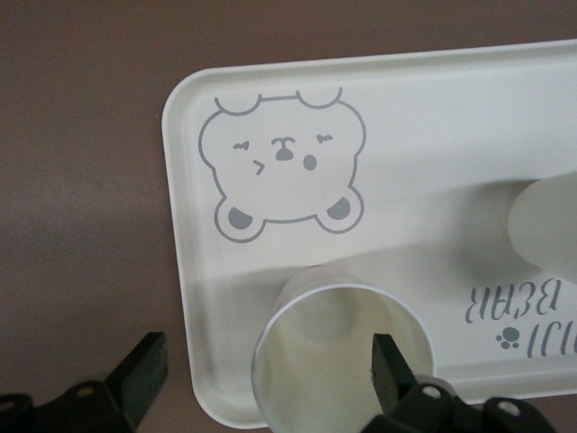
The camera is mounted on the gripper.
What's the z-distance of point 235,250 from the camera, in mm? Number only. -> 221
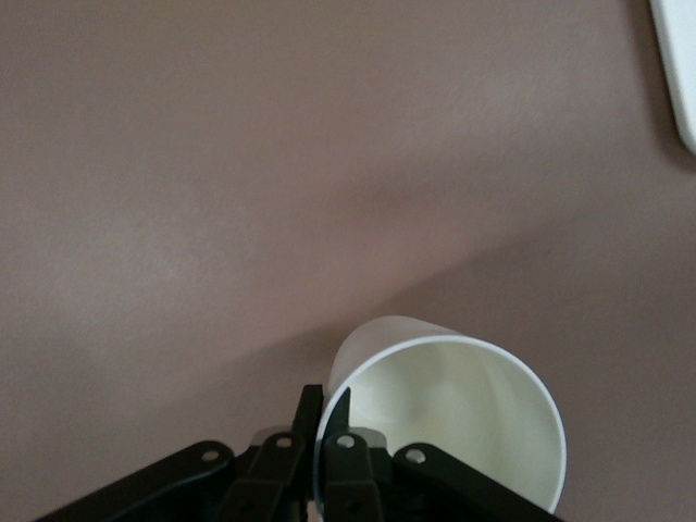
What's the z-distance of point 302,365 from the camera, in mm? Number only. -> 258
